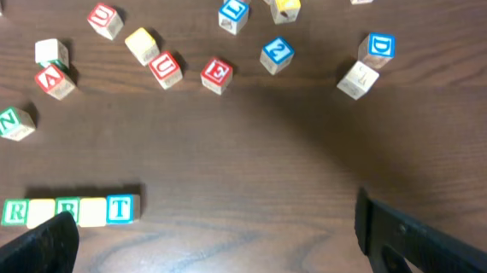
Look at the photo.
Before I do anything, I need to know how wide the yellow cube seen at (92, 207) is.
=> About 3.0 cm
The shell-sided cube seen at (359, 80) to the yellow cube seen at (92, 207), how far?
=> About 34.4 cm
